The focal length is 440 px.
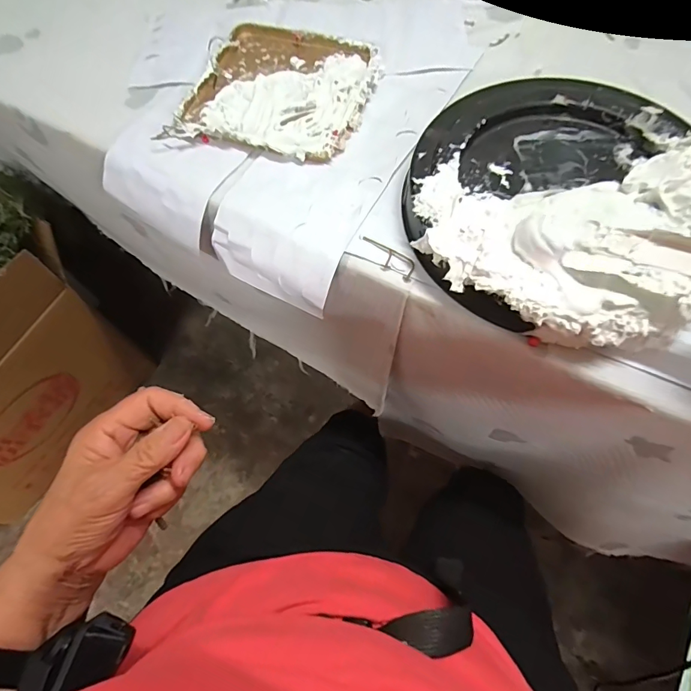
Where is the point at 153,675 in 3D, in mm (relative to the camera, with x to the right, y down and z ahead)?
(-86, 148, 196)

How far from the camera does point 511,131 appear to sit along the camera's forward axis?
17.12 inches

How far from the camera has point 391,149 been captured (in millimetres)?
463

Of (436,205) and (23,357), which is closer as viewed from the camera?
(436,205)

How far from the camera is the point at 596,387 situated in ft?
1.18

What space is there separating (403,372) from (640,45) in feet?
1.60

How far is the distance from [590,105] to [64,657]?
23.73 inches

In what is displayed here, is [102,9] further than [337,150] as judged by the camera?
Yes

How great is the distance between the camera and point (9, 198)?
2.307 ft

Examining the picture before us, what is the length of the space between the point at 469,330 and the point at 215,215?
0.936ft

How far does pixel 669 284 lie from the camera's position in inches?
13.04

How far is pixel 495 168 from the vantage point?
418mm

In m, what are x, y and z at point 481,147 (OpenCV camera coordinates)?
(0.133, -0.195, 0.429)

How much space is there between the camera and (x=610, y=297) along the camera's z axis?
32.2 cm

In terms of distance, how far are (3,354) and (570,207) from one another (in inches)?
34.48

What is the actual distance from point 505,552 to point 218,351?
0.87 metres

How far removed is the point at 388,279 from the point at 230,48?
15.28 inches

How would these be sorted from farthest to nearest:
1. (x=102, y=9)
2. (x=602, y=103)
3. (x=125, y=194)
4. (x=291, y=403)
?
(x=291, y=403) → (x=102, y=9) → (x=125, y=194) → (x=602, y=103)

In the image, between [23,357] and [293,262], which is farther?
[23,357]

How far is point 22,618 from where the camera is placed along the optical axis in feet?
0.82

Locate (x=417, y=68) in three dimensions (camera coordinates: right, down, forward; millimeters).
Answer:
(87, -333, 526)

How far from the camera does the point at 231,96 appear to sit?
1.690ft

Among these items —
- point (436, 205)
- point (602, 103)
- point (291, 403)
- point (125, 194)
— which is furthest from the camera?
point (291, 403)
